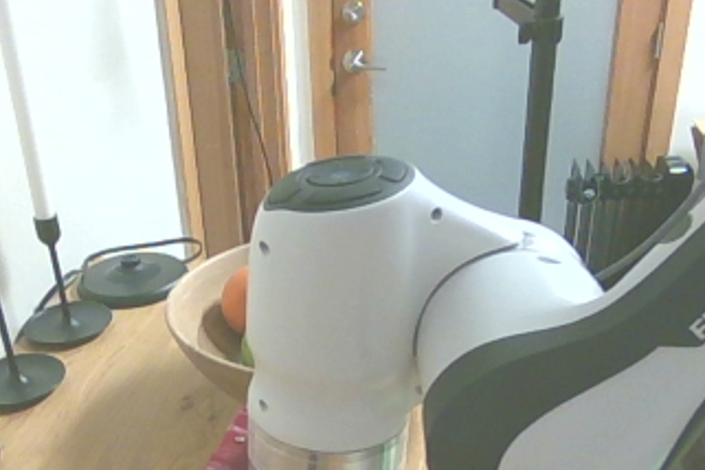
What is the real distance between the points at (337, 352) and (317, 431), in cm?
4.7
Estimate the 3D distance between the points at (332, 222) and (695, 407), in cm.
16.1
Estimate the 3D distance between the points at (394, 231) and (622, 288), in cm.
9.9
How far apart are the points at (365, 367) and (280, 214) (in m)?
0.082
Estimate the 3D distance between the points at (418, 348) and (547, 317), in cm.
8.5
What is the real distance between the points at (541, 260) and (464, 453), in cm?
10.8
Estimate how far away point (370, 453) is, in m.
0.432
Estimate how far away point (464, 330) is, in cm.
36.7
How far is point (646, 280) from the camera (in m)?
0.318
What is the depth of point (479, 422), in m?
0.331
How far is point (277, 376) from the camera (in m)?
0.421
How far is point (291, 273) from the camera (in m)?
0.389
